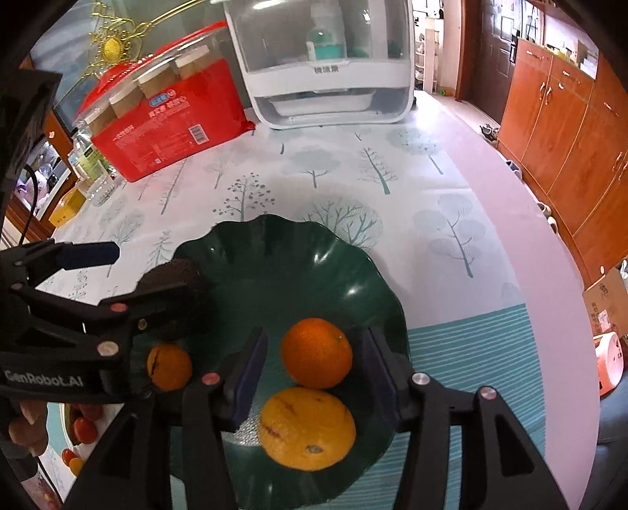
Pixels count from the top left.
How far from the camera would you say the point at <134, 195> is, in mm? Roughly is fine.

339

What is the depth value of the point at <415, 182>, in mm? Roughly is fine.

244

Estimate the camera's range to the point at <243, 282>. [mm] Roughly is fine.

199

